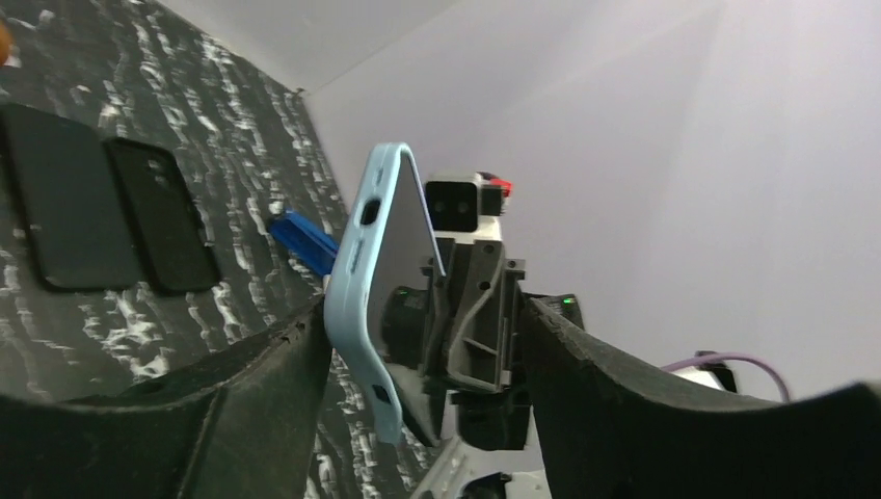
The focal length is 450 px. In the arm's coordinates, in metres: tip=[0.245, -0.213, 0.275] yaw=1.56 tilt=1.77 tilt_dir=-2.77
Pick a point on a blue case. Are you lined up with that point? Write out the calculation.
Blue case: pixel (347, 295)
Going straight down, the gripper lands at: (401, 318)
Offset right in the picture ≈ -0.027 m
Offset up in the picture ≈ -0.024 m (measured parallel to the ground, though from here the point appears above the landing spot)
Picture right, in the arm's axes = (cos(yaw), sin(yaw)) = (cos(1.56), sin(1.56)) = (0.011, 1.000)
Picture up, in the arm's axes = (-sin(yaw), cos(yaw)) = (-1.000, 0.011)
Move = offset right × picture right + offset up × picture up = -0.027 × (0.011, 1.000) + (-0.024) × (-1.000, 0.011) = (0.024, -0.027) m
New position = tip + move = (0.245, -0.213) + (0.024, -0.027) = (0.269, -0.240) m
Length of the move = √(0.024² + (-0.027)²) = 0.036 m
Lined up (within 0.02 m)? 0.036 ≥ 0.02, so no
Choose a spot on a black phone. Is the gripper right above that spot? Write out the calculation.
Black phone: pixel (182, 269)
Going straight down, the gripper lands at: (401, 318)
Offset right in the picture ≈ -0.015 m
Offset up in the picture ≈ 0.234 m
Picture right, in the arm's axes = (cos(yaw), sin(yaw)) = (cos(1.56), sin(1.56)) = (0.011, 1.000)
Picture up, in the arm's axes = (-sin(yaw), cos(yaw)) = (-1.000, 0.011)
Move = offset right × picture right + offset up × picture up = -0.015 × (0.011, 1.000) + 0.234 × (-1.000, 0.011) = (-0.234, -0.012) m
New position = tip + move = (0.245, -0.213) + (-0.234, -0.012) = (0.011, -0.225) m
Length of the move = √((-0.234)² + (-0.012)²) = 0.234 m
Lined up (within 0.02 m)? 0.234 ≥ 0.02, so no
